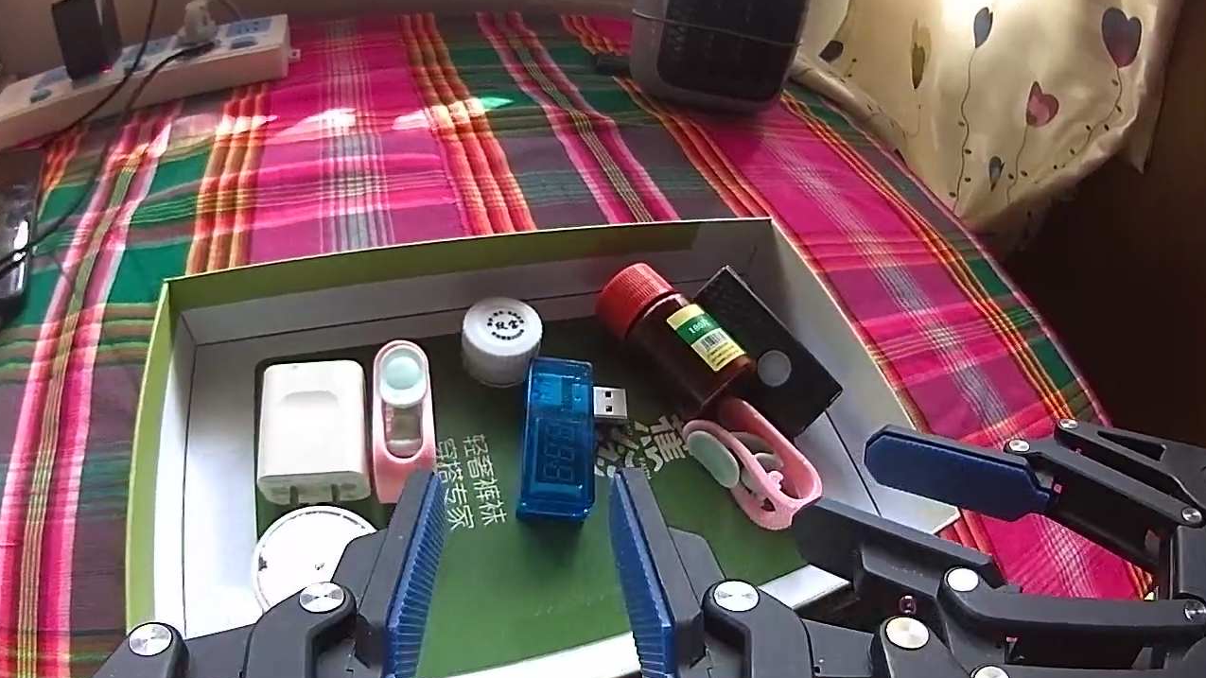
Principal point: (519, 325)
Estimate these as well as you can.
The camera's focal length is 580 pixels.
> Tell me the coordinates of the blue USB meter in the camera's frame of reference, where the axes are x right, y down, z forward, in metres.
(0.011, 0.029, 0.178)
